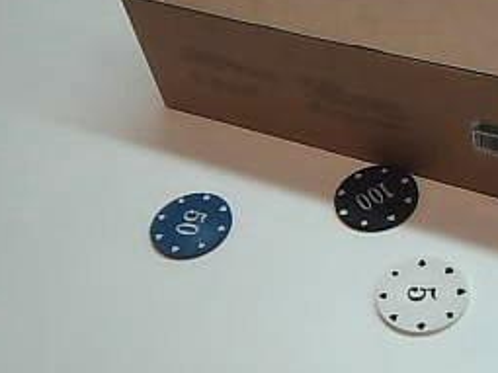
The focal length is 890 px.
| closest to lens, the brown rectangular box near (469, 90) or the blue chip near (192, 225) | the brown rectangular box |
| width across the white chip near (422, 295) | 3.9 centimetres |
| estimated width of the blue chip near (192, 225) | 3.9 centimetres |
| the black chip near (377, 198) width (real) | 3.9 centimetres |
